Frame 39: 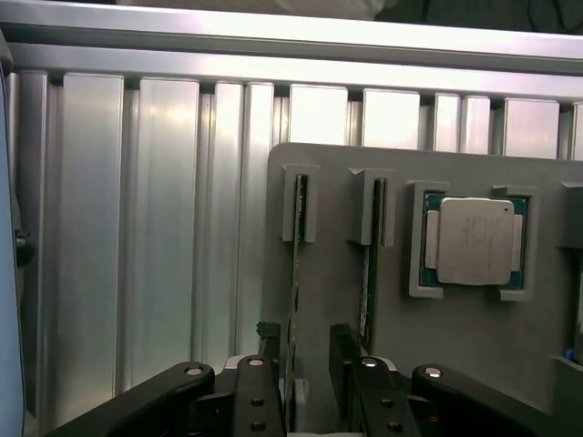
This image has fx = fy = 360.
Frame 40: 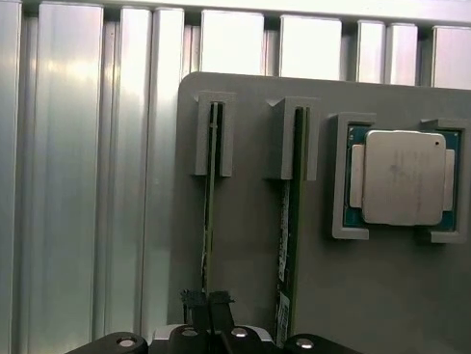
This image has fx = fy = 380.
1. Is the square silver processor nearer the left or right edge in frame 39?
Right
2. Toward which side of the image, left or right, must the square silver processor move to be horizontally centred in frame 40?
Left
